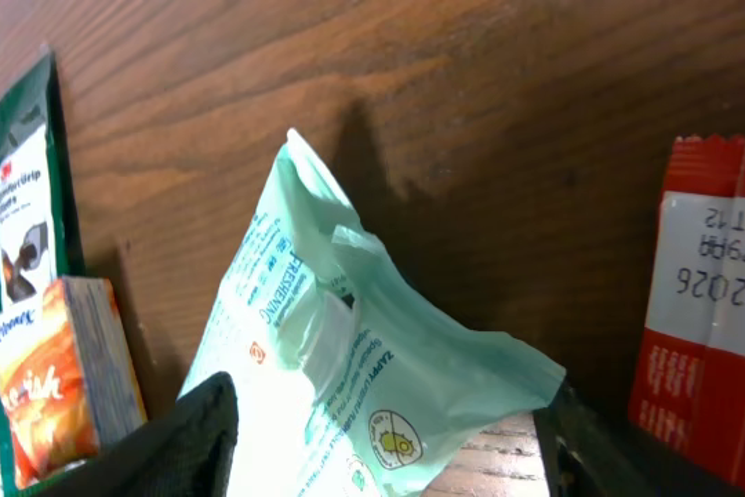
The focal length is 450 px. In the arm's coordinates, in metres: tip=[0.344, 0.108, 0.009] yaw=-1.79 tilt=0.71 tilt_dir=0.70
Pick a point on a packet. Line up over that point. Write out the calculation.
Packet: pixel (371, 381)
Spot straight below the gripper: (379, 410)
Offset right in the picture ~ -0.002 m
Offset up in the picture ~ 0.007 m
Picture right, in the arm's axes = (cos(yaw), sin(yaw)) = (cos(-1.79), sin(-1.79)) = (-0.217, -0.976)
Picture up, in the arm's axes = (-sin(yaw), cos(yaw)) = (0.976, -0.217)
Move = offset right * picture right + offset up * picture up = -0.002 * (-0.217, -0.976) + 0.007 * (0.976, -0.217) = (0.007, 0.000) m
Target = tip + move = (0.344, 0.108) + (0.007, 0.000) = (0.351, 0.108) m
Distance to move = sqrt(0.007**2 + 0.000**2) = 0.007 m
Lined up already (within 0.02 m)? 0.007 < 0.02, so yes
